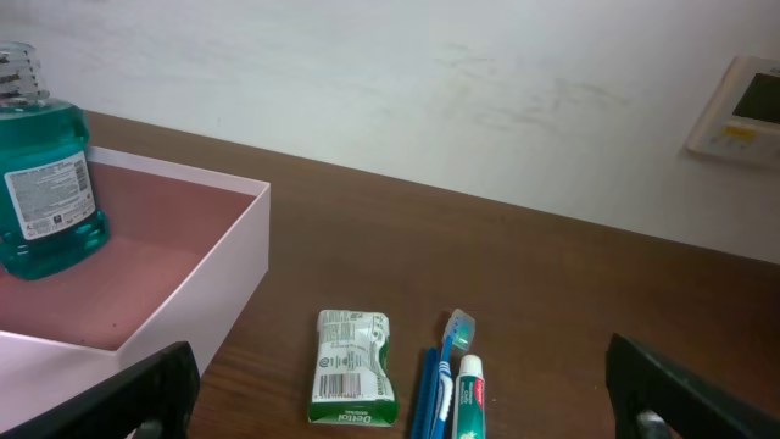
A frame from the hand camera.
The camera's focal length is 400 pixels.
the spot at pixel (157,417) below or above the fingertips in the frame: below
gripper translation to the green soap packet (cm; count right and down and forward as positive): (-2.1, 12.9, 10.4)
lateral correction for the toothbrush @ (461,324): right
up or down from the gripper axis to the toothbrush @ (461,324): down
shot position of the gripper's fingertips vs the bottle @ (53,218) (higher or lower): lower
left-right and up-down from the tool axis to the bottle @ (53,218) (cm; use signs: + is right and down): (-26.5, 5.8)
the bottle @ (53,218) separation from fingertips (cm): 34.1
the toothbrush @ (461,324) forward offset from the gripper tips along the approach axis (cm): 20.3
